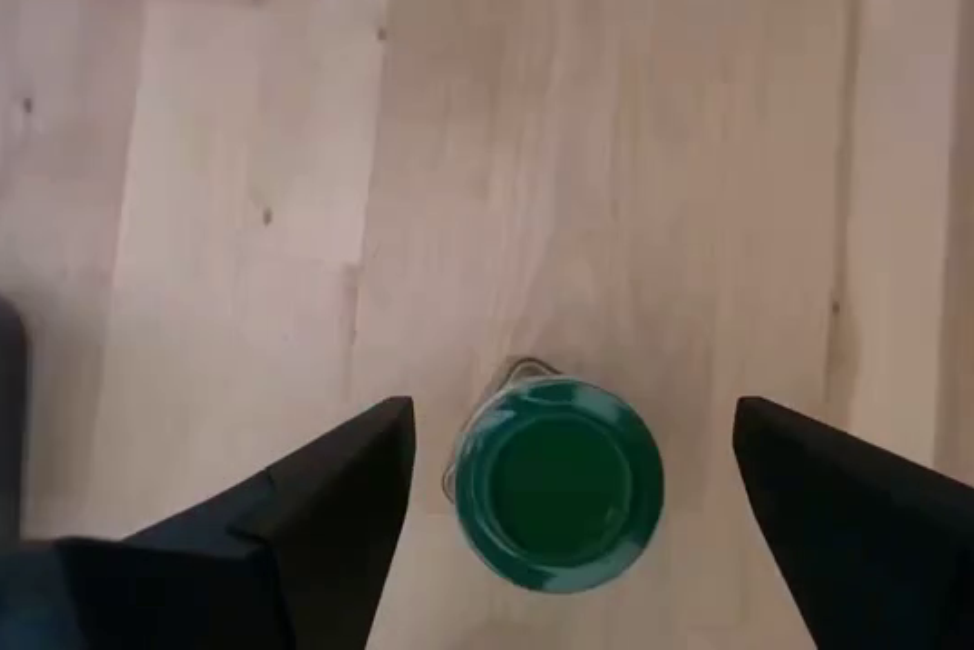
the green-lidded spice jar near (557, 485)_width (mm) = 45
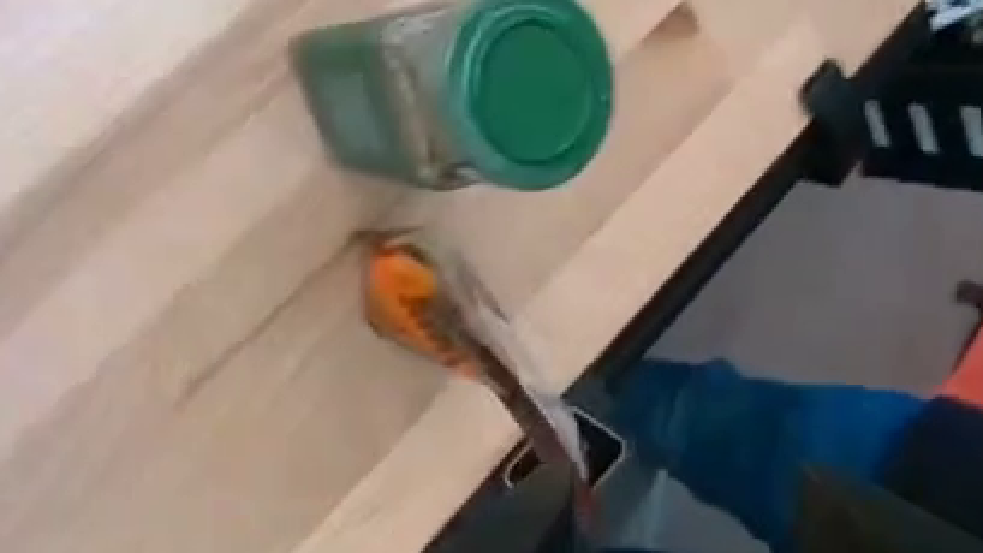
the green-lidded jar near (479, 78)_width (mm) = 44
